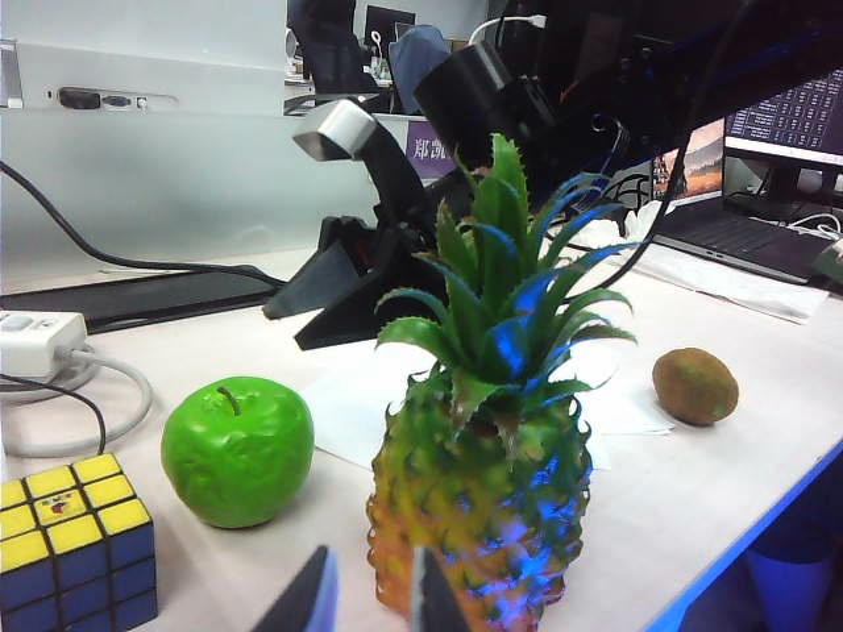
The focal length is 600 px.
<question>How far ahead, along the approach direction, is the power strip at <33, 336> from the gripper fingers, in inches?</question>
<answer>11.3 inches</answer>
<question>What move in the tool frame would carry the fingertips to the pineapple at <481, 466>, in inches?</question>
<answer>Right: 1.1 inches; down: 3.5 inches; forward: 4.5 inches</answer>
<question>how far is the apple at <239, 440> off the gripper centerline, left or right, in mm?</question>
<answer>Left: 91 millimetres</answer>
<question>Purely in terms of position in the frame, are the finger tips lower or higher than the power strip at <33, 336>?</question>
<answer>Lower</answer>
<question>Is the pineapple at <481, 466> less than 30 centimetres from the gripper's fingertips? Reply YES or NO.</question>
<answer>YES</answer>
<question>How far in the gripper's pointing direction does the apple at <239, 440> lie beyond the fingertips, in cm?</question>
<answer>17.2 centimetres</answer>
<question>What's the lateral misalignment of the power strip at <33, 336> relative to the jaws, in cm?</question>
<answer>Left: 26.8 centimetres</answer>
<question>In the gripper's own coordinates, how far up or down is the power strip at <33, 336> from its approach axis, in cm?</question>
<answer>Down: 13.2 centimetres</answer>
